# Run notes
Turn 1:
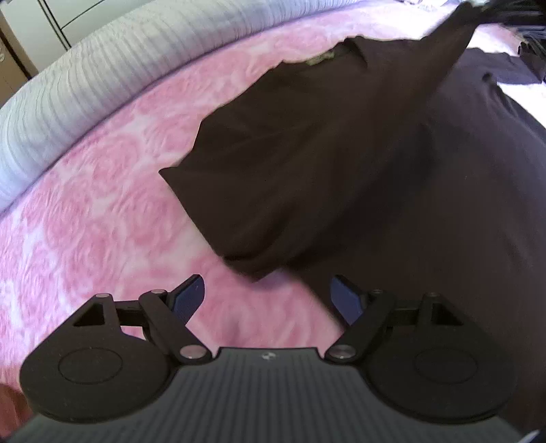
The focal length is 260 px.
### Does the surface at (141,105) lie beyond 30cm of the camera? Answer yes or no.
Yes.

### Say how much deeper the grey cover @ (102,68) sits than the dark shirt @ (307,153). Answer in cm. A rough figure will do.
10cm.

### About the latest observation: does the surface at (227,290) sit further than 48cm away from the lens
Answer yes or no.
No.

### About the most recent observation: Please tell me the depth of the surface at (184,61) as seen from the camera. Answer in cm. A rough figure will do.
41cm.

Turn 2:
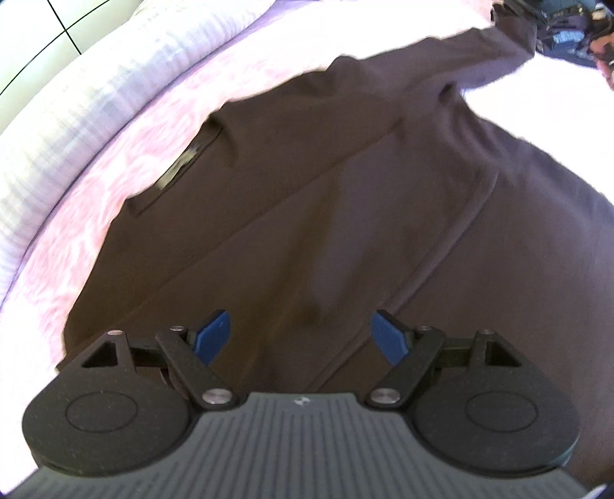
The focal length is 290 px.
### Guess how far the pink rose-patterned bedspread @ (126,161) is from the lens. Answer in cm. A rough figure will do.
32cm.

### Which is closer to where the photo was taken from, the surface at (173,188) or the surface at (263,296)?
The surface at (263,296).

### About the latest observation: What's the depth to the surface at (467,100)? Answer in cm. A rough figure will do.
25cm.

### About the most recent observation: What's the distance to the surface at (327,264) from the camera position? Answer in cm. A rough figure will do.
19cm.

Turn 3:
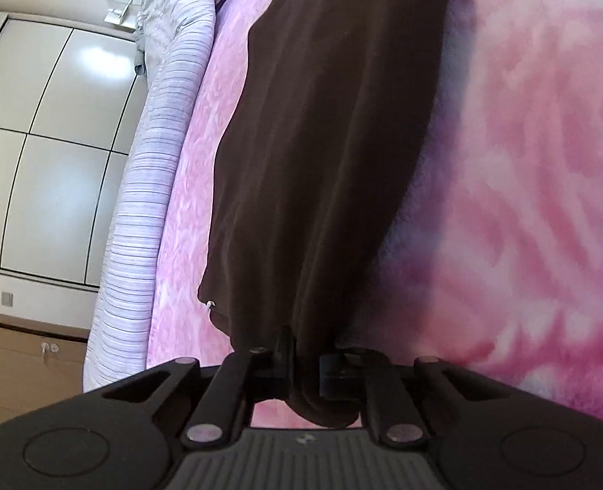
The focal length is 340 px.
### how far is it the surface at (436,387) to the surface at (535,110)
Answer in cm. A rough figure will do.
9cm.

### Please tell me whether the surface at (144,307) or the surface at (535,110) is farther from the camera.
The surface at (144,307).

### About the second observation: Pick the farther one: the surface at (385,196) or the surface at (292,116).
The surface at (292,116).

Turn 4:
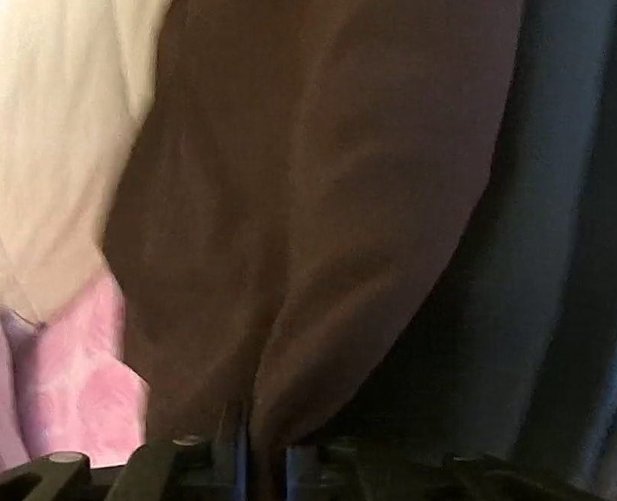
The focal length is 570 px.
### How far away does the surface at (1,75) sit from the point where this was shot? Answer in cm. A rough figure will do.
42cm.

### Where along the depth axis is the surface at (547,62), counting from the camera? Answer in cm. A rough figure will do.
18cm.

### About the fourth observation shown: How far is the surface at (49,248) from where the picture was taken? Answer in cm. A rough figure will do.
52cm.

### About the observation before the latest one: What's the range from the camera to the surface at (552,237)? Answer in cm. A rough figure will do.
8cm.

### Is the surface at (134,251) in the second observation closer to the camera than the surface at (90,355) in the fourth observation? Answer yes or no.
Yes.

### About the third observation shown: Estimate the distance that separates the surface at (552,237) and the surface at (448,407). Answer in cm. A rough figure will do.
6cm.

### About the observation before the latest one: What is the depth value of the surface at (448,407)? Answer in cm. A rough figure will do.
7cm.

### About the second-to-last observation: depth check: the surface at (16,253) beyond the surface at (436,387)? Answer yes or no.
Yes.

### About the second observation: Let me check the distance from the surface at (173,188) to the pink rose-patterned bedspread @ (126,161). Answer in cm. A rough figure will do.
12cm.

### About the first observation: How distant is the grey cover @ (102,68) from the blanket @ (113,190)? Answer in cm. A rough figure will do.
27cm.

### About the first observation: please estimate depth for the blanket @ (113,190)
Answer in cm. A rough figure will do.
30cm.

